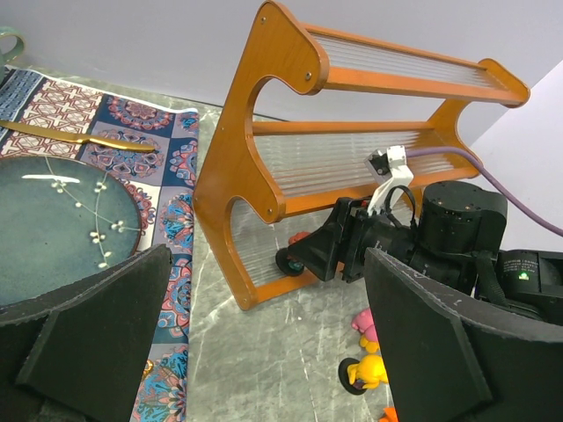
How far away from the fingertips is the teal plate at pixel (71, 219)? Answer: 37.2 cm.
